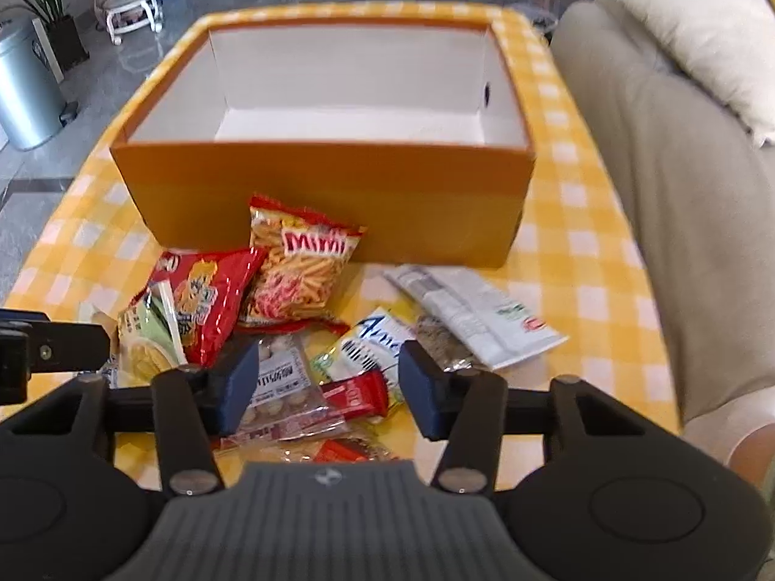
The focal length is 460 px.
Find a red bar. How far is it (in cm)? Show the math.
Pixel: (354, 394)
Endpoints: (330, 406), (388, 390)
Apparent size = √((388 − 330)² + (406 − 390)²) = 60 px
Actual size ≈ 3.6 cm
Distance = focal length × actual size / apparent size = 460 × 3.6 / 60 = 27.6 cm
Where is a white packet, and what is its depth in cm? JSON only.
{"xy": [477, 311], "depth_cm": 27.8}
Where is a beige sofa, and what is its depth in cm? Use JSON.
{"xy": [703, 209], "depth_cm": 40.9}
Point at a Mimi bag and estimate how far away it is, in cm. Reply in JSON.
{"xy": [302, 270], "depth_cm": 29.3}
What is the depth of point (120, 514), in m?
0.047
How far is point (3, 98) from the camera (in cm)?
113.4
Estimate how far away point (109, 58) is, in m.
1.664
